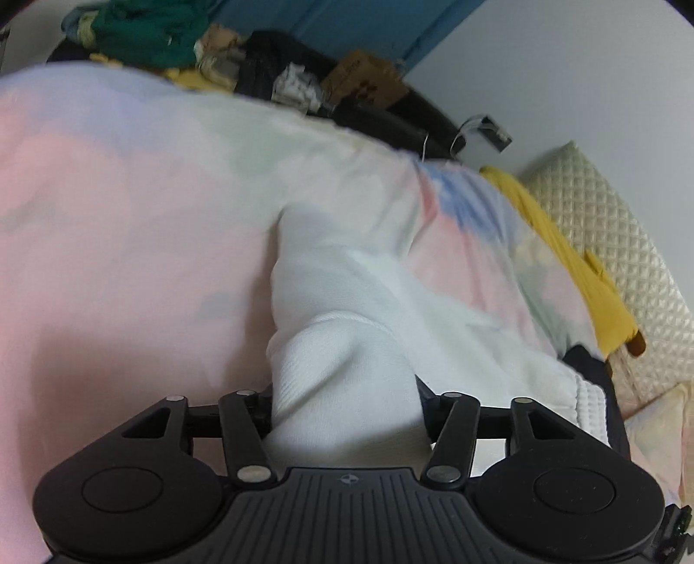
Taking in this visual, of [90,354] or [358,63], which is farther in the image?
[358,63]

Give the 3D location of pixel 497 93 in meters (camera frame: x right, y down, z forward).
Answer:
(0.676, -0.941, 1.136)

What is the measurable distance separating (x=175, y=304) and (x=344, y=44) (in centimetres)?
151.5

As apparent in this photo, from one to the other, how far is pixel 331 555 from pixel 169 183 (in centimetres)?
24.7

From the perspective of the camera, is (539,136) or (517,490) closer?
(517,490)

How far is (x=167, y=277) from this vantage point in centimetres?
17.0

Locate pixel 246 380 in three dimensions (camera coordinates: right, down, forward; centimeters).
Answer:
(-5.7, 4.4, 17.1)

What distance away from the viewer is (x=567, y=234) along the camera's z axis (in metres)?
1.043

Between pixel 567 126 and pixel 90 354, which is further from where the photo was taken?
pixel 567 126

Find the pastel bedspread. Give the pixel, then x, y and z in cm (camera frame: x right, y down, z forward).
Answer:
(129, 216), at (-14.1, -5.4, 16.9)

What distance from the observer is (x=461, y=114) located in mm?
1272

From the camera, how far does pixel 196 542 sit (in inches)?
1.57

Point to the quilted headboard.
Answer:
[615, 242]

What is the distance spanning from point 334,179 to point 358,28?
1294 mm

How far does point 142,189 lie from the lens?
0.186 meters

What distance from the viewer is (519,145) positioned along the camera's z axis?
1.156 m

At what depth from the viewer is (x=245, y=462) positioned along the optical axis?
65mm

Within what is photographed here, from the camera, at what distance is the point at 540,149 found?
1.102 m

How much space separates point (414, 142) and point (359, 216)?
815 millimetres
